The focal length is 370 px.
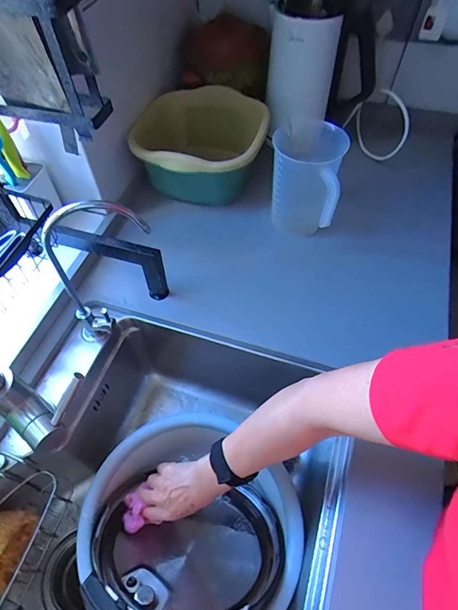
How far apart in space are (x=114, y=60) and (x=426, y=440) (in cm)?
94.2

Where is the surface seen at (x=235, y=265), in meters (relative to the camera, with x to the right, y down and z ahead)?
(0.012, -0.084, 0.806)

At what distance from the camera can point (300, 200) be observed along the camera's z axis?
65.6 centimetres

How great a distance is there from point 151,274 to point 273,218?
0.27 m

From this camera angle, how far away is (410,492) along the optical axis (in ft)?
1.52

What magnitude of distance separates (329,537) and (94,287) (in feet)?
1.76

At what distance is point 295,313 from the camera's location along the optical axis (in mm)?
850

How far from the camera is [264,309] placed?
854mm

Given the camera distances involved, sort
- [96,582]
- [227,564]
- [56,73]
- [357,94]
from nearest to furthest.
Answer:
[56,73], [96,582], [227,564], [357,94]

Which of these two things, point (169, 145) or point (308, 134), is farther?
point (169, 145)

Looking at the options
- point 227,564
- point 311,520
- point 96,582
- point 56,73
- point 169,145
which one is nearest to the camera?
point 56,73

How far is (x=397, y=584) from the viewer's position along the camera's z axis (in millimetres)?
425

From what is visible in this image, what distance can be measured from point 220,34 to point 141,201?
1.264 ft

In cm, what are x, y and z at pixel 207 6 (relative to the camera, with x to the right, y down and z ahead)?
(-5.3, -68.2, 89.2)

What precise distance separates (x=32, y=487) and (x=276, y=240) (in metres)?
0.60

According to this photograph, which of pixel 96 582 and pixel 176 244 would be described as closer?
pixel 96 582

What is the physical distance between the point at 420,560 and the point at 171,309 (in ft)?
2.12

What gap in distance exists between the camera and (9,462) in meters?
0.48

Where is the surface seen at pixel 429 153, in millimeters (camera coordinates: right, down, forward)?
(422, -317, 824)

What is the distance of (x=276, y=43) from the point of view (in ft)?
2.41

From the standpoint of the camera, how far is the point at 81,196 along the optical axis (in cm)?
67.1

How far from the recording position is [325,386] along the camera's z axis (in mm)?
370

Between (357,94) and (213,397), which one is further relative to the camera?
(357,94)
